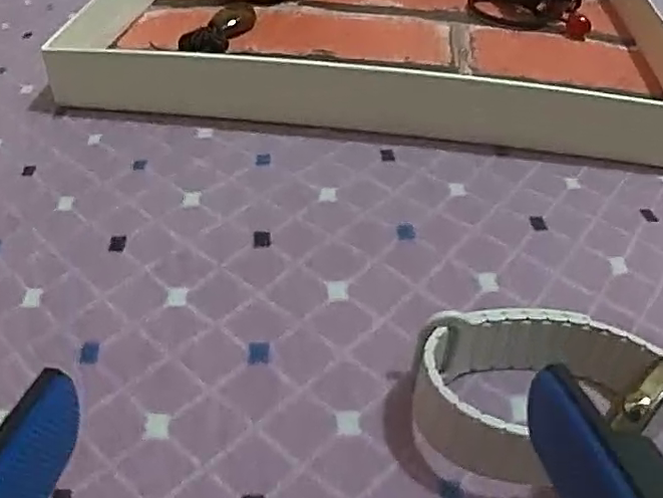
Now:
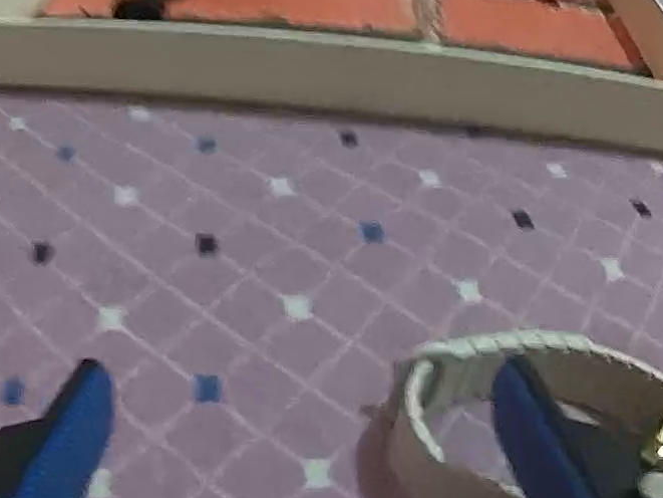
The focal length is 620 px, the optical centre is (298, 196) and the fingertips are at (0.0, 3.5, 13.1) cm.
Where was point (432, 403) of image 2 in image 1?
[450, 368]
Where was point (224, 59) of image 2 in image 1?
[279, 88]
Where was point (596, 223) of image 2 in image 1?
[605, 227]
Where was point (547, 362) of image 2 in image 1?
[550, 336]
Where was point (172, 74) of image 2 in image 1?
[233, 100]
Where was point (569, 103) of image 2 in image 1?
[586, 124]
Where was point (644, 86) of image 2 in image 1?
[654, 106]
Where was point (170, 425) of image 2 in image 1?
[224, 381]
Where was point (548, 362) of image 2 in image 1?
[551, 336]
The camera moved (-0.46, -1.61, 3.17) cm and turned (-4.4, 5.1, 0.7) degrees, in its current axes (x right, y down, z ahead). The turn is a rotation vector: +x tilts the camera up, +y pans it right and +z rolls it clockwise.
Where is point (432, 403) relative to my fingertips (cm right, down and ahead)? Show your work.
In image 1: (450, 368)
Lens distortion: significant, but it mostly cancels in the depth
With the camera's turn undone = (450, 368) rotated by (4.4, -5.1, -0.7) degrees = (392, 314)
Parallax in y = 314 - 403 = -89 px
Pixels from centre = 314 - 196 = 118 px
Depth = (focal length × move down - pixels from centre × move ahead) / parallax = (620 × (-1.61) - 118 × 3.17) / (-89) = (-998.2 - 374.06) / (-89) = -1372.26 / (-89) = 15.4 cm
Right of the camera ≈ 3.5 cm
Down from the camera ≈ 5.5 cm
Offset = (right, down, depth) - fingertips = (3.5, 5.5, 15.4) - (0.0, 3.5, 13.1) = (3.5, 2.0, 2.3) cm
Between the fingers? no
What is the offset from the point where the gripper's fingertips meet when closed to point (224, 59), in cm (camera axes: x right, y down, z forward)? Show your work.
In image 1: (279, 88)
Lens distortion: too large to triangulate
Depth ≈ 23.2 cm
Right of the camera = (x - centre x) × depth / focal length = (224 - 298) × 23.2 / 620 = -2.8 cm
Down from the camera = (y - centre y) × depth / focal length = (59 - 196) × 23.2 / 620 = -5.1 cm
Offset = (right, down, depth) - fingertips = (-2.8, -5.1, 23.2) - (0.0, 3.5, 13.1) = (-2.8, -8.6, 10.1) cm
Between the fingers? no
